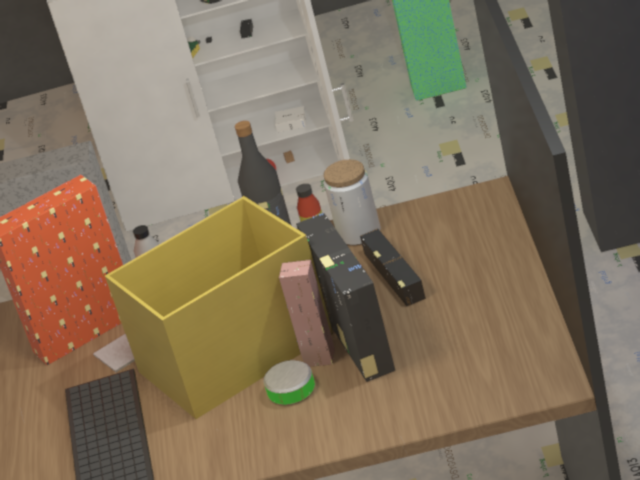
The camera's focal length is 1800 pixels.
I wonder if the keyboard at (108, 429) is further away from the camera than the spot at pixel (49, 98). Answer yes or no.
no
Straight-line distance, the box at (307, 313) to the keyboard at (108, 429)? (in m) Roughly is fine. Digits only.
0.4
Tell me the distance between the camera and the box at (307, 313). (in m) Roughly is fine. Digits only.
3.1
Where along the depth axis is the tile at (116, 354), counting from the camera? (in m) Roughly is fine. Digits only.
3.3
